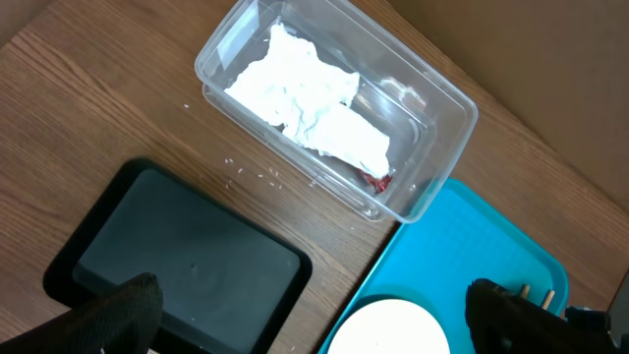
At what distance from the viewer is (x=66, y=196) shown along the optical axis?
1.308 feet

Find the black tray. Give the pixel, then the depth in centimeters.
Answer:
[177,257], 41.7 centimeters

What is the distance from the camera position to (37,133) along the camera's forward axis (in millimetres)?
399

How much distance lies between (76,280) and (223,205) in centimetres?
19.8

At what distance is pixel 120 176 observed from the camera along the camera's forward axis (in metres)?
0.412

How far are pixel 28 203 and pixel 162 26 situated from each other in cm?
28.6

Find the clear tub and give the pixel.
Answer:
[431,187]

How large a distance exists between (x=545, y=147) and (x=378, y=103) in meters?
0.321

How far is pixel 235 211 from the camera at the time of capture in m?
0.439

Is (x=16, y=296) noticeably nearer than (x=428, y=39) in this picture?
Yes

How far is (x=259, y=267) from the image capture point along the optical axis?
17.21 inches

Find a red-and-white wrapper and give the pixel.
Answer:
(373,179)

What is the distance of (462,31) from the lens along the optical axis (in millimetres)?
475

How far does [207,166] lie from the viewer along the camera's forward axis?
0.437m

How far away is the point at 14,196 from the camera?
0.387 meters

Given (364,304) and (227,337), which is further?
(364,304)

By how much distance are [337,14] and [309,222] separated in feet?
0.925

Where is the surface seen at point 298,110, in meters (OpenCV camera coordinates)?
(-0.025, -0.093, 0.439)

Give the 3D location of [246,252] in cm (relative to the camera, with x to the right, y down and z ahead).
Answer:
(-9.6, 10.1, 43.5)
